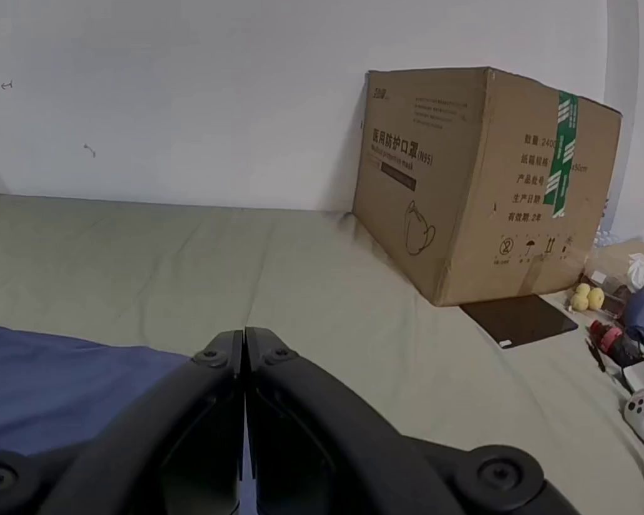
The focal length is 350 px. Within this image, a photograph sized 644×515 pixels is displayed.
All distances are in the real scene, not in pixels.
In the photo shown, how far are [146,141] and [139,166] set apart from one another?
0.299ft

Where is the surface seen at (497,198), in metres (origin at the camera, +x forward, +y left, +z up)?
(0.680, -0.366, 0.102)

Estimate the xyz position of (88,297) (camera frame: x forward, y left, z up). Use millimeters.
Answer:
(567, 426, -95)

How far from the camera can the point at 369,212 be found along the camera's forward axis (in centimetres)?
112.9

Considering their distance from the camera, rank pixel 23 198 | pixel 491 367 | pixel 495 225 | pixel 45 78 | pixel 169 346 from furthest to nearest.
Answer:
pixel 23 198 → pixel 45 78 → pixel 495 225 → pixel 491 367 → pixel 169 346

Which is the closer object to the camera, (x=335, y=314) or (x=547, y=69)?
(x=335, y=314)

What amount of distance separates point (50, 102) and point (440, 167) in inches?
46.53

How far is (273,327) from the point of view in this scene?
2.021 feet

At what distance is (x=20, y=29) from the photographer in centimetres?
67.8

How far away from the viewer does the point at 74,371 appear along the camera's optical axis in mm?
409

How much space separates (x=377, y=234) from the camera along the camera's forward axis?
1075 mm

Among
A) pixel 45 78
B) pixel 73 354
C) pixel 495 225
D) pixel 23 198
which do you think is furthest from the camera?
pixel 23 198

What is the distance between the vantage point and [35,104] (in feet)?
2.685

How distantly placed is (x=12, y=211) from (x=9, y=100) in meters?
0.406

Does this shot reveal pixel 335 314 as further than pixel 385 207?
No

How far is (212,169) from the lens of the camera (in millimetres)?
1091

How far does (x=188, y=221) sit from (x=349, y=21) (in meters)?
0.828

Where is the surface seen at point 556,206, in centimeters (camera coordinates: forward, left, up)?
(73.7, -56.5, 8.7)

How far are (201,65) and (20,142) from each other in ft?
2.315

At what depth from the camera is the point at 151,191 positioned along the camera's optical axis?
106.9 centimetres

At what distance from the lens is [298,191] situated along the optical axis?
3.960ft

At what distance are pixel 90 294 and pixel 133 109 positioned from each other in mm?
668
